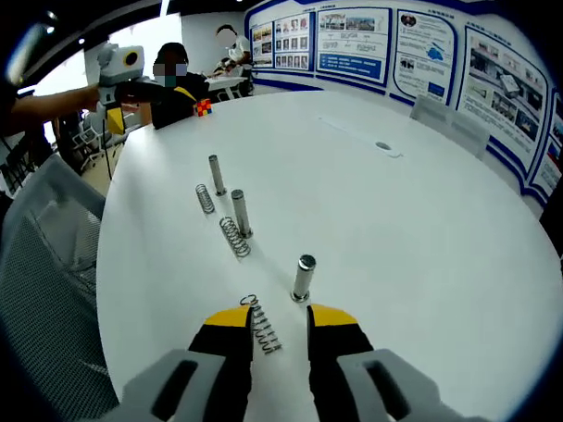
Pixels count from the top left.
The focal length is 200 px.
1. Tell me if the surface at (221, 306) is beyond 300 mm from the camera.
No.
2. Between the surface at (386, 242) and the surface at (183, 148), which is further from where the shot was taken?
surface at (183, 148)
3. How long would a straight line from the surface at (316, 284) to the surface at (410, 329) be? Answer in mm. Leave out the unit.
106
4. Distance of the surface at (183, 148) relative to the surface at (221, 306)? Answer in mm. Leave out the unit.
373
